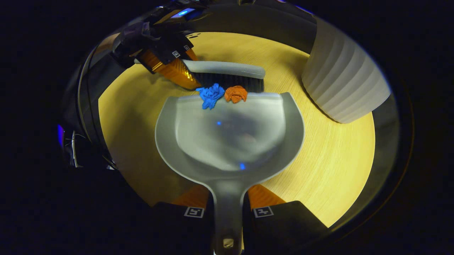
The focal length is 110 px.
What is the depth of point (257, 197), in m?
0.088
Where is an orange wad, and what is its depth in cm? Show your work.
Position in the image: (236, 94)
Opposite edges: (224, 94), (247, 94)
Size in pixels = 247 - 224 = 23 px
Physical size ≈ 3.7 cm
Depth = focal length * physical size / size in pixels = 110 * 3.7 / 23 = 17.7 cm
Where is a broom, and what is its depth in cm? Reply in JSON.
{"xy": [227, 71], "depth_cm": 14.7}
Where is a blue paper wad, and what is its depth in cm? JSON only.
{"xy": [210, 95], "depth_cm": 17.7}
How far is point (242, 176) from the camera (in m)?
0.131
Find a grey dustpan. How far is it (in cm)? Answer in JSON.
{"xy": [230, 141], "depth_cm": 16.2}
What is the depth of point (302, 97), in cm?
19.5
